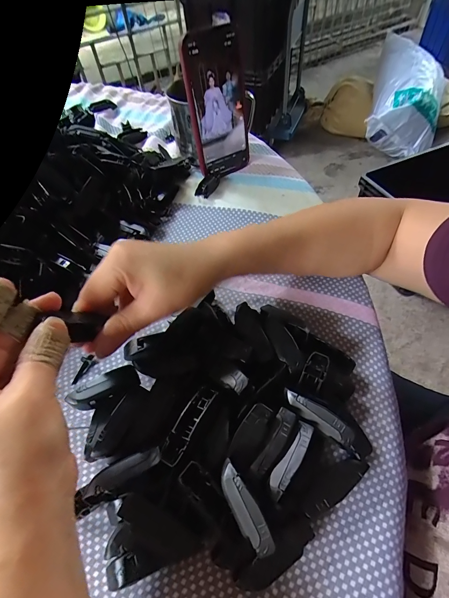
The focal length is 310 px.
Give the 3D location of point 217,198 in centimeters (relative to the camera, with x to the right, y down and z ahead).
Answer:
(-1.0, -13.5, 41.2)

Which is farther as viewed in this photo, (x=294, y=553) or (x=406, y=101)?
(x=406, y=101)

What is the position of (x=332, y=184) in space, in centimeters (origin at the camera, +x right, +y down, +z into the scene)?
(59.4, -63.0, 168.4)

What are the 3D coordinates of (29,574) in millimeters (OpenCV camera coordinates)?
(-82, 116, 129)

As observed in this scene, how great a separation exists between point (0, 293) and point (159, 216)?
0.244 meters

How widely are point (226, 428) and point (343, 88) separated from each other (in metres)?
2.246

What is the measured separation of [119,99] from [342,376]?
0.644m

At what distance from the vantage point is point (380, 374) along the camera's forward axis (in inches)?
10.48

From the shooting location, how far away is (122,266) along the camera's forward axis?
208 mm

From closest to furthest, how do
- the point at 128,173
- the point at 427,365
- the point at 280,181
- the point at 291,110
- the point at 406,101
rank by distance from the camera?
1. the point at 128,173
2. the point at 280,181
3. the point at 427,365
4. the point at 406,101
5. the point at 291,110

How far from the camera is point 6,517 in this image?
0.425ft

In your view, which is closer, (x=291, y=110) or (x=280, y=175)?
(x=280, y=175)

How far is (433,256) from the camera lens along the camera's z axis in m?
0.253

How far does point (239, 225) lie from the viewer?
384 mm

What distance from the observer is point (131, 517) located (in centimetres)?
18.9

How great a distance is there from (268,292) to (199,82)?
0.861 feet

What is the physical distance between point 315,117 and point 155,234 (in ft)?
7.213

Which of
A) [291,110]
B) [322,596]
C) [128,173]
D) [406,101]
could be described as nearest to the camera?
[322,596]

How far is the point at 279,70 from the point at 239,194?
1798 millimetres

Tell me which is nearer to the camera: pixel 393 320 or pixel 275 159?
pixel 275 159

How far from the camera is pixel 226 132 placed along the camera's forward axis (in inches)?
16.28

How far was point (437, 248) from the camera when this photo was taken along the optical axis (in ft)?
0.822

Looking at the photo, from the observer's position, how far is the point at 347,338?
0.939ft
